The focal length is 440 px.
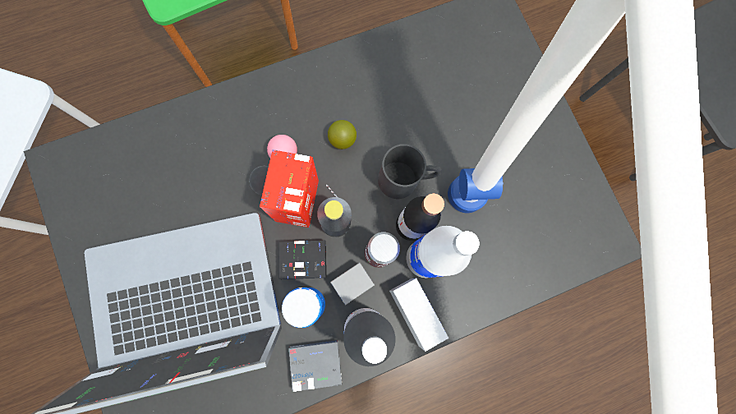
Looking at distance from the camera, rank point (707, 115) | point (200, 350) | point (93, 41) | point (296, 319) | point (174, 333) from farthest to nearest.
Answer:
point (93, 41) → point (707, 115) → point (174, 333) → point (200, 350) → point (296, 319)

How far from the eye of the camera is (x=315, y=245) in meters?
0.823

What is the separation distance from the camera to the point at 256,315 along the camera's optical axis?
2.661 feet

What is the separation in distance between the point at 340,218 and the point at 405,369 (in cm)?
105.8

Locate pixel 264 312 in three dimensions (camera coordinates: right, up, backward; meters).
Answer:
(-0.190, -0.194, -0.814)

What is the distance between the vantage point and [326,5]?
6.080 feet

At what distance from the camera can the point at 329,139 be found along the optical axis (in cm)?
85.2

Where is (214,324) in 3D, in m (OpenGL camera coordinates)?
(-0.279, -0.213, -0.805)

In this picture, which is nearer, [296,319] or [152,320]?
[296,319]

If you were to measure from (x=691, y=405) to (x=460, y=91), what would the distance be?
2.325ft

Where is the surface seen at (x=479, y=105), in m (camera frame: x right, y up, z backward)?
(0.232, 0.211, -0.920)

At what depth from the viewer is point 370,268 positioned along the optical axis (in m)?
0.849

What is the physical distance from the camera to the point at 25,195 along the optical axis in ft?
5.424

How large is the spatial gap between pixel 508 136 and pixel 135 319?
2.330 ft

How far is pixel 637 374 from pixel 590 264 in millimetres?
1087

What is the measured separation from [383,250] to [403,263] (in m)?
0.144

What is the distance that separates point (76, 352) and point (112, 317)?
1.006 m

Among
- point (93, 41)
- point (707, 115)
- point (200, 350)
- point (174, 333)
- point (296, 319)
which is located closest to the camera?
point (296, 319)

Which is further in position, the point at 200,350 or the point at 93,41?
the point at 93,41

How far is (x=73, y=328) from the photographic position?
5.180ft

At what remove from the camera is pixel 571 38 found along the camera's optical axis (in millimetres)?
429

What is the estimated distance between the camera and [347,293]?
2.590 ft

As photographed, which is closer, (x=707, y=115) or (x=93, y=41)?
(x=707, y=115)
